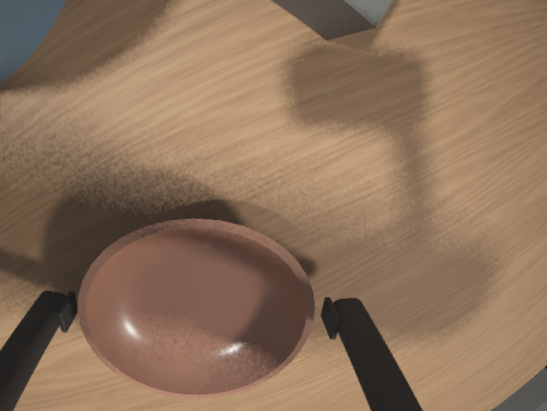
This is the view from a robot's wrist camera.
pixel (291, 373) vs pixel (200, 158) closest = Pixel (200, 158).
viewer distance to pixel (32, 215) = 3.8 inches.
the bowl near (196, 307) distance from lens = 4.7 inches.
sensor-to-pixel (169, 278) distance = 4.4 inches.
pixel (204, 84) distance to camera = 3.7 inches.
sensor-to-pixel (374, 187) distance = 4.8 inches.
